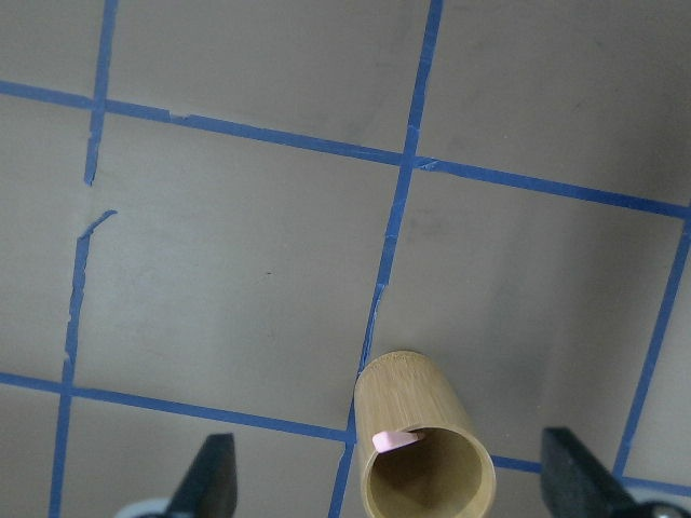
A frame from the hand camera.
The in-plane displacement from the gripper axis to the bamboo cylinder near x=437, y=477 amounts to 5.2 cm to the right and 12.1 cm down.
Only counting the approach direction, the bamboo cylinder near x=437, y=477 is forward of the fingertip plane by 18.9 cm.
